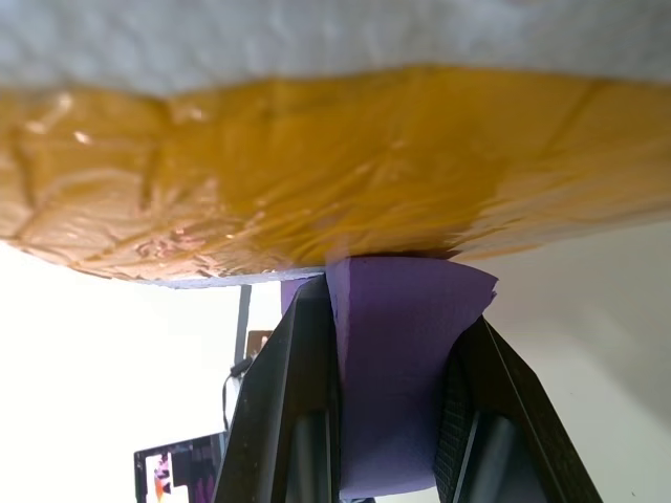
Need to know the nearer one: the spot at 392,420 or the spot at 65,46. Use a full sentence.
Comparing the spot at 392,420 and the spot at 65,46, the smaller distance from the camera belongs to the spot at 65,46.
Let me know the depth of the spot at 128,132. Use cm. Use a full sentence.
The camera's distance to the spot at 128,132 comes out to 4.1 centimeters.
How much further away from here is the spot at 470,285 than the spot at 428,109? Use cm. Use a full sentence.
Depth-wise, the spot at 470,285 exceeds the spot at 428,109 by 2.7 centimeters.
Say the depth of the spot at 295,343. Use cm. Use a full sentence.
Relative to the camera, the spot at 295,343 sits at a depth of 6.7 centimeters.
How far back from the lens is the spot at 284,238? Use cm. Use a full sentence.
The spot at 284,238 lies at roughly 6.1 centimeters from the camera.
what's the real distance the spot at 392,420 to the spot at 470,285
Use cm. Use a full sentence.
In the real scene, the spot at 392,420 and the spot at 470,285 are separated by 2.6 centimeters, point to point.
